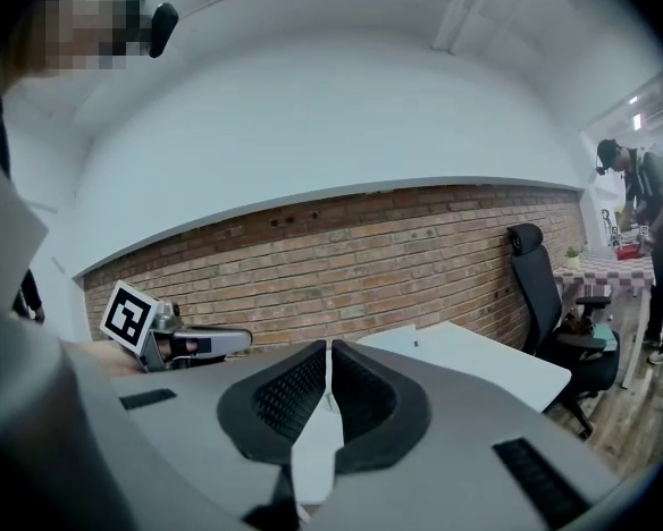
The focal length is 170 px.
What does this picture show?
A wide-angle view from a gripper with black jaws shows a room with a white-and-brick wall, tables, an office chair and people at the sides.
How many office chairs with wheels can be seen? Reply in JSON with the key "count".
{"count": 1}
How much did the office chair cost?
The photo can't tell us its price.
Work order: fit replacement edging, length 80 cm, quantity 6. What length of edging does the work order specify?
80 cm
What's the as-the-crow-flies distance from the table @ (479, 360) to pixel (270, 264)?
86.9 cm.
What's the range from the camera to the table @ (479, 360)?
39.8 cm.
